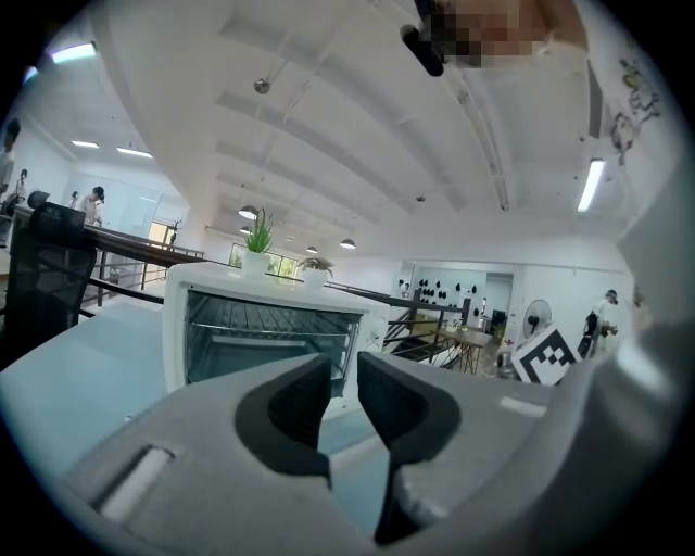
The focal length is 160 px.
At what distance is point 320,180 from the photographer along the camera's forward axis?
151.11 inches

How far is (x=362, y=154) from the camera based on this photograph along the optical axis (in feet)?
9.433

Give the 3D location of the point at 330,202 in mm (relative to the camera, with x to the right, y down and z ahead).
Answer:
(-498, -2175, 4735)

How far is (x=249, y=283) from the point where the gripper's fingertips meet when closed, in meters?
0.178

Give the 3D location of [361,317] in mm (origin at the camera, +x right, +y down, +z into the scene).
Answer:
(30, 95, 347)

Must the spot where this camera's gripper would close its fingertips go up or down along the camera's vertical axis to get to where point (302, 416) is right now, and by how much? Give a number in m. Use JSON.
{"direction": "down", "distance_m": 0.024}

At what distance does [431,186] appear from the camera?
3.230 metres

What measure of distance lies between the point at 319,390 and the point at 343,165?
3958 mm

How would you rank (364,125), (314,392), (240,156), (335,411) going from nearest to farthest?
(314,392) → (335,411) → (364,125) → (240,156)

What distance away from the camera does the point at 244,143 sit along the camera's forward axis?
2.585m

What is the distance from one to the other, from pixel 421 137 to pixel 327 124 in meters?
1.618

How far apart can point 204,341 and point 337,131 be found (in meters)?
3.450

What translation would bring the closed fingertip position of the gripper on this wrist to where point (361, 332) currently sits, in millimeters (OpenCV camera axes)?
(22, 74, 231)

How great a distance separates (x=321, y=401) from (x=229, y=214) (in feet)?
21.328

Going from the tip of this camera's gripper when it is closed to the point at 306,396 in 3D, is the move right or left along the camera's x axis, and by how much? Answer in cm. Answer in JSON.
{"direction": "left", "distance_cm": 3.0}

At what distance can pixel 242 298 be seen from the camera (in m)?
0.208

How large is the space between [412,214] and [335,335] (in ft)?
17.014

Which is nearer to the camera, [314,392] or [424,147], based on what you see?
[314,392]

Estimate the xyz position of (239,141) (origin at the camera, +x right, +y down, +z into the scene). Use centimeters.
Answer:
(-226.6, -279.0, 250.7)

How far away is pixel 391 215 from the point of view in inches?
196.11

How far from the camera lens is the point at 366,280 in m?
5.769

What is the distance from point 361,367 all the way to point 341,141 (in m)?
3.617

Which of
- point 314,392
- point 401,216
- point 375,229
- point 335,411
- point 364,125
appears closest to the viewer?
point 314,392

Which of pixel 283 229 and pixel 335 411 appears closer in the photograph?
pixel 335 411

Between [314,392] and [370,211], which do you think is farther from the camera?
[370,211]

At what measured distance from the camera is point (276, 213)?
518.8 cm

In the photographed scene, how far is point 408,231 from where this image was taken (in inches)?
191.96
